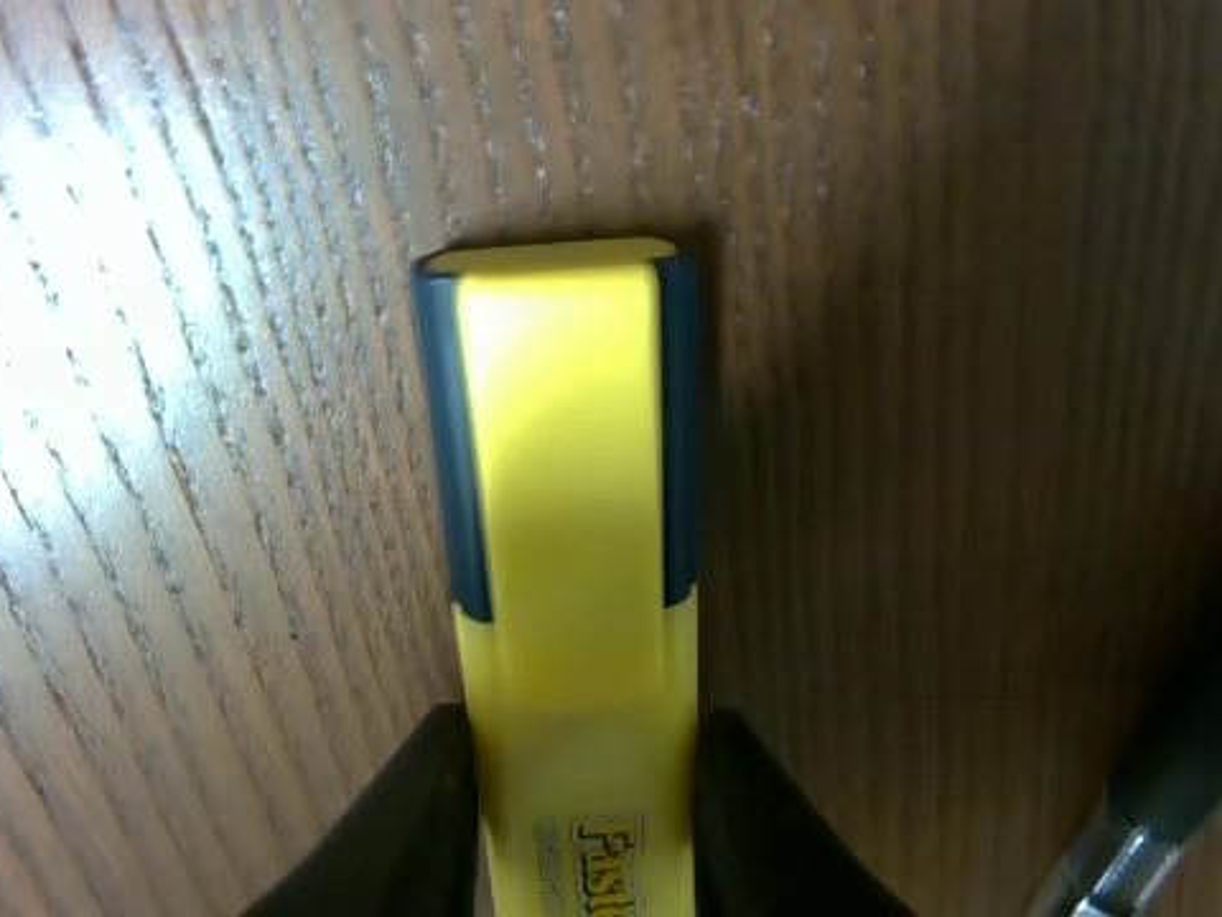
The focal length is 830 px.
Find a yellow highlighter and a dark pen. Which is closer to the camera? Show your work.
Yellow highlighter: at (558, 322), depth ≈ 6.8 cm
Dark pen: at (1220, 714), depth ≈ 9.9 cm
Comparison: 6.8 < 9.9
Closer: yellow highlighter
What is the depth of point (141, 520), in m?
0.087
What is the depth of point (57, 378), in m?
0.080
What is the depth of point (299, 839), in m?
0.108
